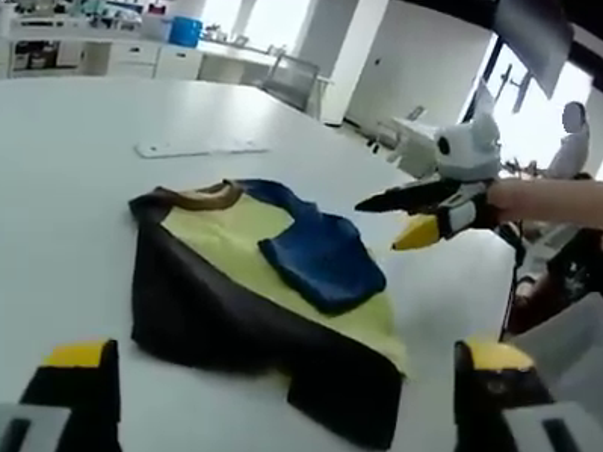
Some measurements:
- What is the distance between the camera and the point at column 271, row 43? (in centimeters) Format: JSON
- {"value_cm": 524.3}
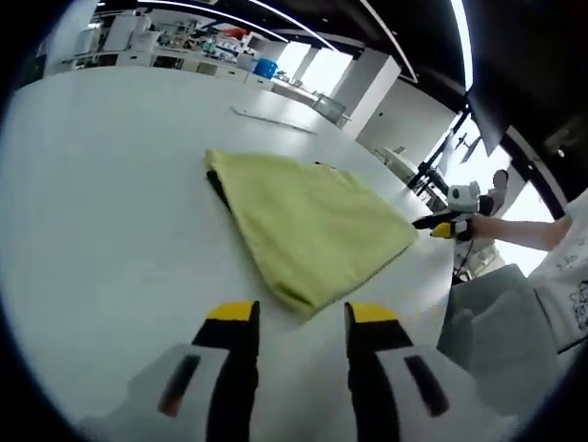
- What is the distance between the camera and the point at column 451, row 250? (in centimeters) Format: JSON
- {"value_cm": 51.0}
